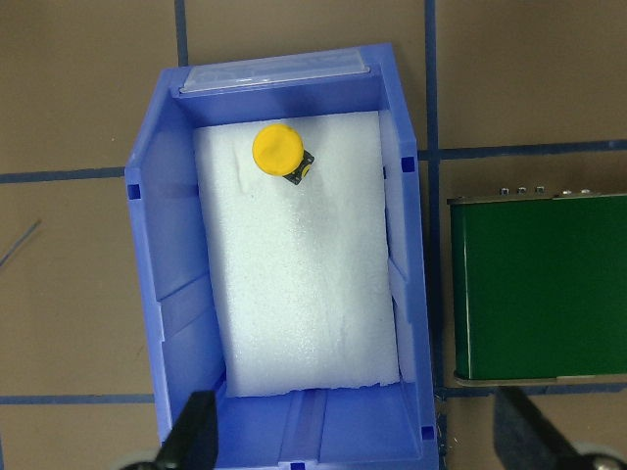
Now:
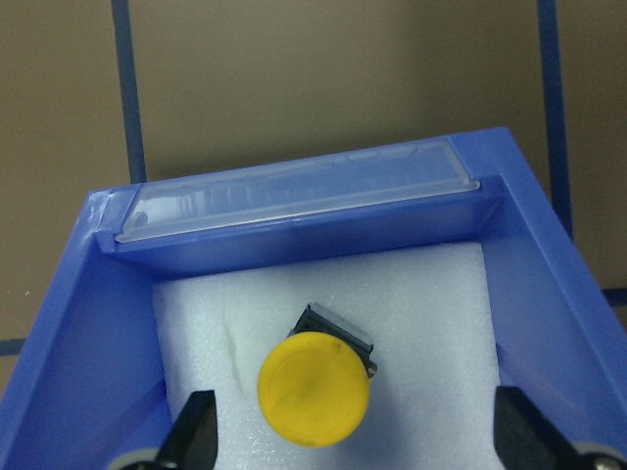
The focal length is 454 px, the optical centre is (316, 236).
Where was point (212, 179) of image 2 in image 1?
[231, 64]
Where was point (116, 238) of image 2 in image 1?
[180, 90]
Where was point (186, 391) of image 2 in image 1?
[210, 188]
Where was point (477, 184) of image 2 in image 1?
[368, 69]
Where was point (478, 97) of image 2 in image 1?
[386, 31]
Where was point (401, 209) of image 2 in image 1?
[329, 80]
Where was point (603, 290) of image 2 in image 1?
[452, 148]
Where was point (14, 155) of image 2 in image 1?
[108, 53]
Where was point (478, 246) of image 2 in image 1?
[376, 112]
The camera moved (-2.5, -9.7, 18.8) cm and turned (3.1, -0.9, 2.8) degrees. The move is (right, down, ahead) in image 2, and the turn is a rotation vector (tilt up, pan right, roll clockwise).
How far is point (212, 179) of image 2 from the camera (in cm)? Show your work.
Same point in image 1: (231, 64)
Lens distortion: small
Corrected for the turn = (231, 64) rotated by (-3.1, 0.9, -2.8) degrees = (232, 96)
Parallax in y = 96 - 179 = -83 px
Pixels from centre = 96 - 236 = -140 px
Depth = (focal length · move down - pixels from centre · move ahead) / parallax = (454 · (-9.7) - (-140) · 18.8) / (-83) = (-4403.8 - (-2632)) / (-83) = -1771.8 / (-83) = 21.3 cm
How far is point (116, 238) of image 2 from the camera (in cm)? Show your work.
Same point in image 1: (180, 90)
Lens distortion: small
Corrected for the turn = (180, 90) rotated by (-3.1, 0.9, -2.8) degrees = (184, 124)
Parallax in y = 124 - 238 = -114 px
Pixels from centre = 124 - 236 = -112 px
Depth = (focal length · move down - pixels from centre · move ahead) / parallax = (454 · (-9.7) - (-112) · 18.8) / (-114) = (-4403.8 - (-2105.6)) / (-114) = -2298.2 / (-114) = 20.2 cm
